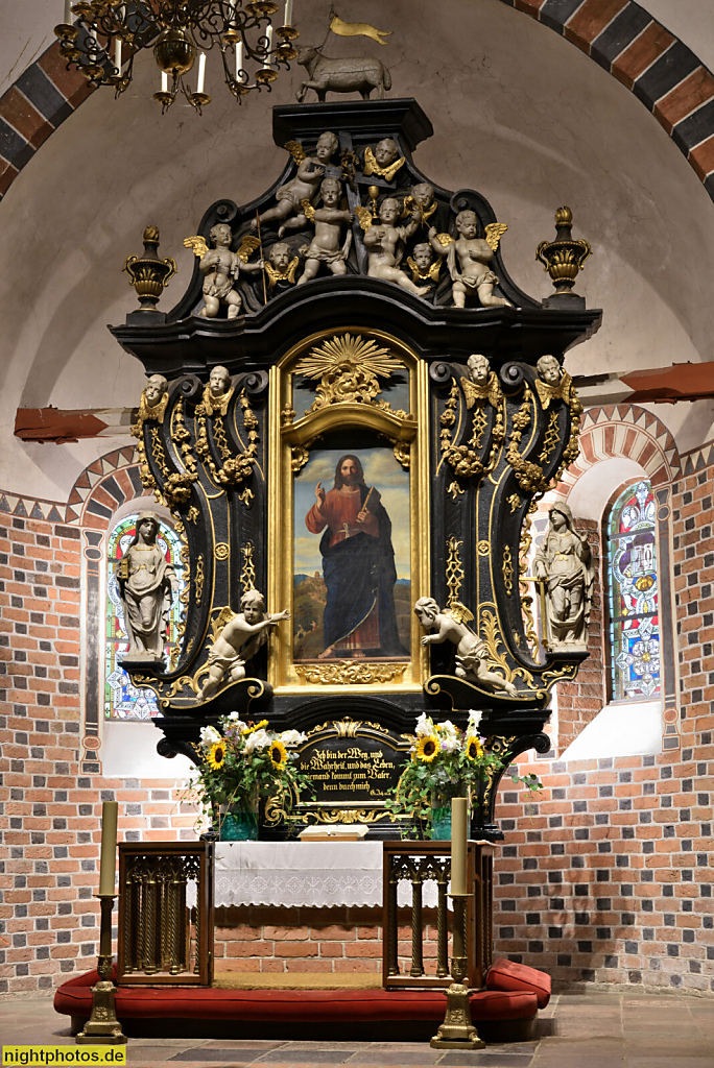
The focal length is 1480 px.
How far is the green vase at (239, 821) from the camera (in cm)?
962.5
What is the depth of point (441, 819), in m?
9.30
